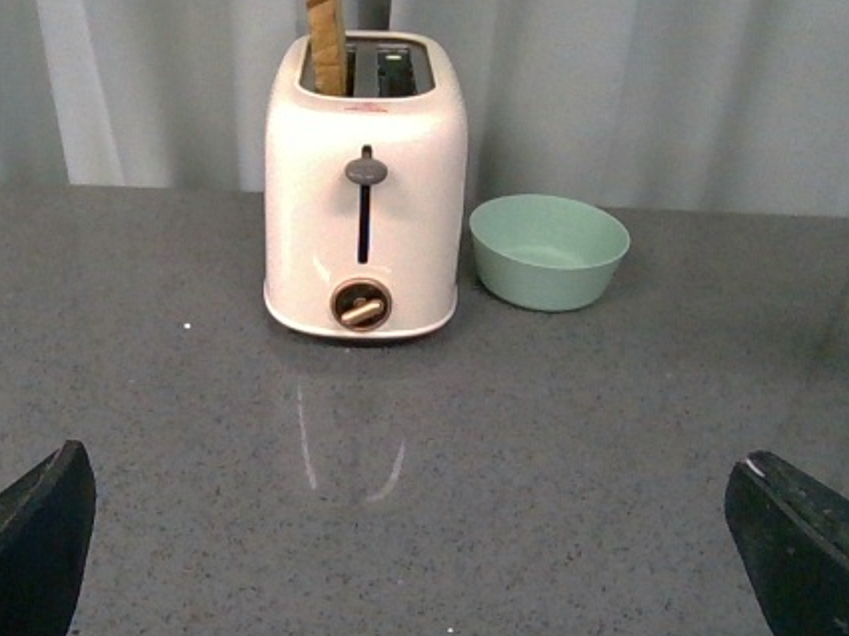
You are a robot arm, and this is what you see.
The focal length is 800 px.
The z-distance from the camera to the toaster is 453 millimetres.
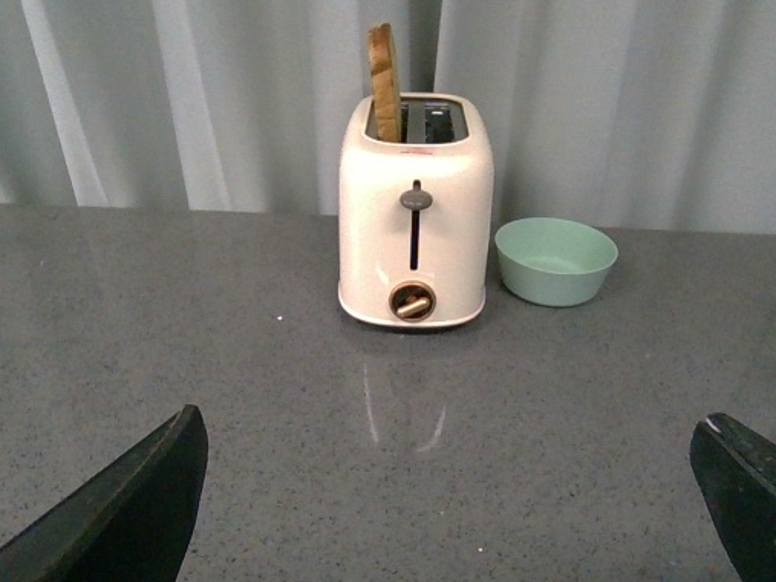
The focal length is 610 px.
The z-distance from the camera to the toaster is 455 millimetres.
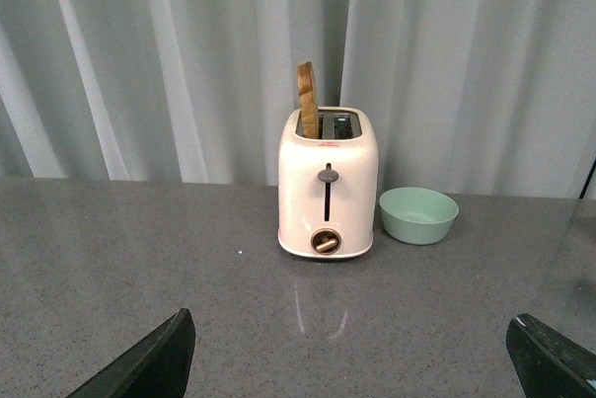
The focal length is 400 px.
The z-distance from the camera to the toaster is 456 millimetres.
